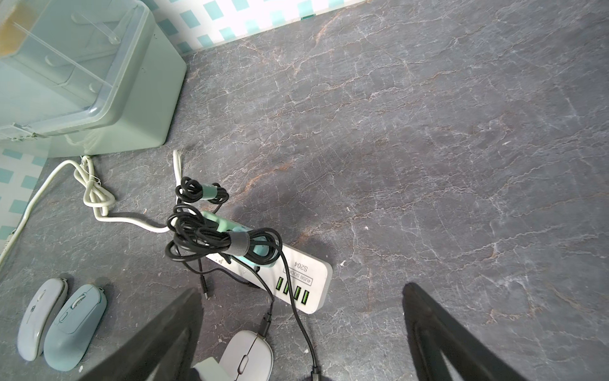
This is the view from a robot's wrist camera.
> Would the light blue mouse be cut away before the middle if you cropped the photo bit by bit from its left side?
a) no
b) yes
b
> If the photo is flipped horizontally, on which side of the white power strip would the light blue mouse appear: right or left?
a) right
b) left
a
